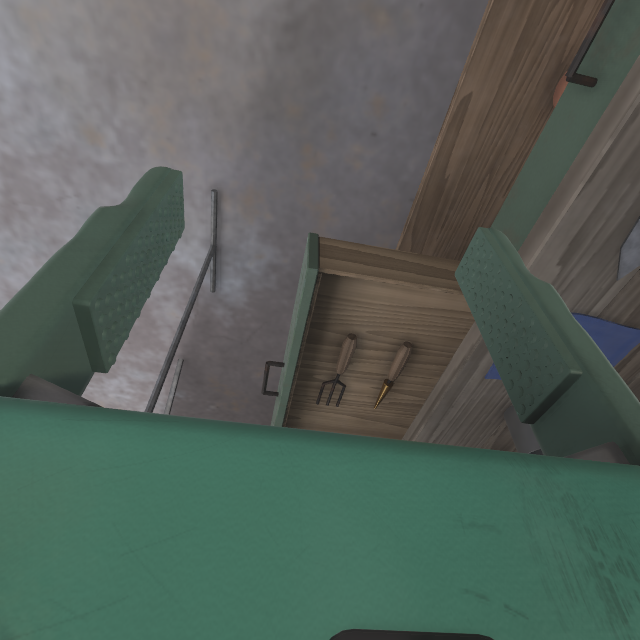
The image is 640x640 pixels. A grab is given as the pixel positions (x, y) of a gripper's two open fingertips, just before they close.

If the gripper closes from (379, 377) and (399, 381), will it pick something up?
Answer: Yes

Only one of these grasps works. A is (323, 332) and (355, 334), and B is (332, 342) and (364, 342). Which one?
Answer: B

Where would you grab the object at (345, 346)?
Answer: [[334, 350], [355, 352]]

